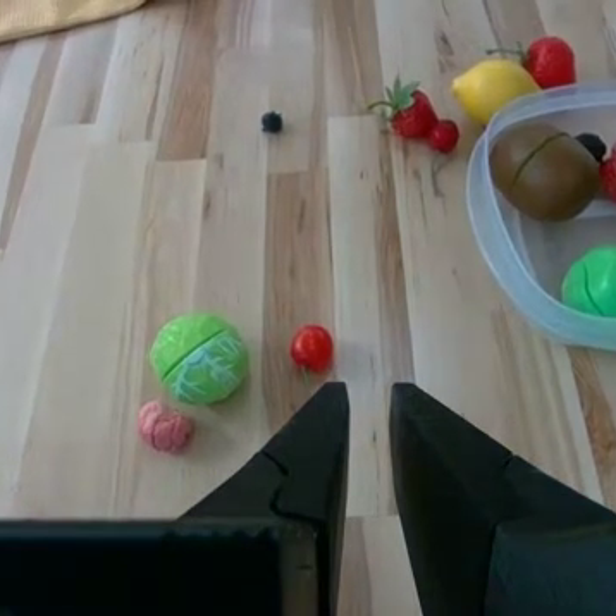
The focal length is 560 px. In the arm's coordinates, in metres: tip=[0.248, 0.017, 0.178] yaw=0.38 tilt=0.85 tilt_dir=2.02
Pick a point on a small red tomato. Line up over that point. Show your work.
Small red tomato: at (310, 350)
Spot straight below the gripper: (381, 537)
Error right in the picture ≈ -0.036 m
Error up in the picture ≈ 0.097 m
Picture right, in the arm's axes = (cos(yaw), sin(yaw)) = (cos(0.38), sin(0.38)) = (0.929, 0.371)
Picture up, in the arm's axes = (-sin(yaw), cos(yaw)) = (-0.371, 0.929)
Move = error right · picture right + error up · picture up = -0.036 · (0.929, 0.371) + 0.097 · (-0.371, 0.929) = (-0.069, 0.077) m
Goal = tip + move = (0.248, 0.017) + (-0.069, 0.077) = (0.179, 0.094) m
Length of the move = √((-0.069)² + 0.077²) = 0.103 m
Lined up before the move (within 0.02 m)? 0.103 ≥ 0.02, so no
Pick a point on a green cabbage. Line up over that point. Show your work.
Green cabbage: at (197, 358)
Spot straight below the gripper: (381, 537)
Error right in the picture ≈ -0.092 m
Error up in the picture ≈ 0.084 m
Picture right, in the arm's axes = (cos(yaw), sin(yaw)) = (cos(0.38), sin(0.38)) = (0.929, 0.371)
Picture up, in the arm's axes = (-sin(yaw), cos(yaw)) = (-0.371, 0.929)
Move = error right · picture right + error up · picture up = -0.092 · (0.929, 0.371) + 0.084 · (-0.371, 0.929) = (-0.117, 0.044) m
Goal = tip + move = (0.248, 0.017) + (-0.117, 0.044) = (0.131, 0.061) m
Length of the move = √((-0.117)² + 0.044²) = 0.125 m
Lined up before the move (within 0.02 m)? 0.125 ≥ 0.02, so no
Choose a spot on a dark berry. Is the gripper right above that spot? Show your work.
Dark berry: at (272, 123)
Spot straight below the gripper: (381, 537)
Error right in the picture ≈ -0.065 m
Error up in the picture ≈ 0.276 m
Picture right, in the arm's axes = (cos(yaw), sin(yaw)) = (cos(0.38), sin(0.38)) = (0.929, 0.371)
Picture up, in the arm's axes = (-sin(yaw), cos(yaw)) = (-0.371, 0.929)
Move = error right · picture right + error up · picture up = -0.065 · (0.929, 0.371) + 0.276 · (-0.371, 0.929) = (-0.163, 0.232) m
Goal = tip + move = (0.248, 0.017) + (-0.163, 0.232) = (0.085, 0.249) m
Length of the move = √((-0.163)² + 0.232²) = 0.284 m
Lined up (within 0.02 m)? 0.284 ≥ 0.02, so no
